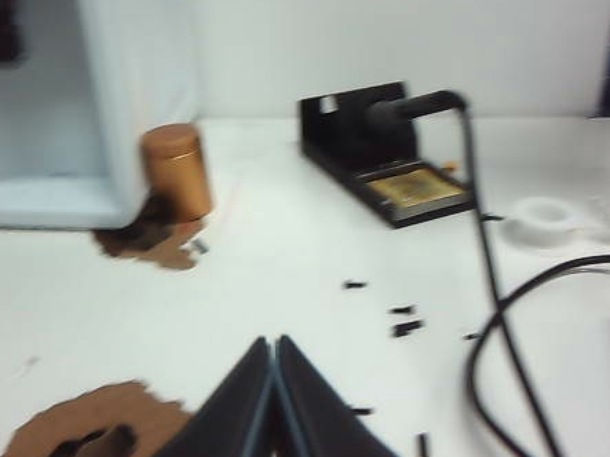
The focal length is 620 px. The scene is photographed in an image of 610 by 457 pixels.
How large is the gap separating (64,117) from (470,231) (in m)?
0.328

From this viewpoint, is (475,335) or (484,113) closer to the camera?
(475,335)

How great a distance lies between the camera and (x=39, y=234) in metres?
0.473

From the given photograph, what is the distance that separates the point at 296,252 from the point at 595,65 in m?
0.446

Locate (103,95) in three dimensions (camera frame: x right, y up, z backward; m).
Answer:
(-0.141, 0.093, -0.427)

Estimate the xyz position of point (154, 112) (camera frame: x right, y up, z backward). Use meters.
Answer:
(-0.127, 0.098, -0.517)

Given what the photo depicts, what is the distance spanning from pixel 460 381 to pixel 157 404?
162 mm

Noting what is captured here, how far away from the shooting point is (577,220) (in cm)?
46.5

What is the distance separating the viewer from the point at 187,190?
18.98 inches

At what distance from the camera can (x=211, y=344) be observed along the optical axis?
36.9cm

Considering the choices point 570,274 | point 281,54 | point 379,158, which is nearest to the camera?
point 570,274

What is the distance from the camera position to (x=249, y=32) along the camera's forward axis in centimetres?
66.6

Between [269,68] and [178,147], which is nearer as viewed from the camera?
[178,147]

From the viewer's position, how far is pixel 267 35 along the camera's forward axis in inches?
26.30

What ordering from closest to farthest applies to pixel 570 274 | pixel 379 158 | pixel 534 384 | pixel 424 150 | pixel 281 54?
pixel 534 384, pixel 570 274, pixel 379 158, pixel 424 150, pixel 281 54

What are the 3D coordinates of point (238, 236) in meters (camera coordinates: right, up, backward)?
(-0.050, -0.006, -0.475)

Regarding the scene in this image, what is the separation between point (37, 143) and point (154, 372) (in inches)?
9.88

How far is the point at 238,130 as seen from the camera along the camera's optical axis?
26.32 inches

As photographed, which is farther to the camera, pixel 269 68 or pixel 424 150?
pixel 269 68

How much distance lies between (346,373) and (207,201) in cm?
20.6

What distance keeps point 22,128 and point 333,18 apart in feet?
1.124

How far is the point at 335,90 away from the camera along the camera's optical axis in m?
0.705

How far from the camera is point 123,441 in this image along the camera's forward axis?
0.305 m
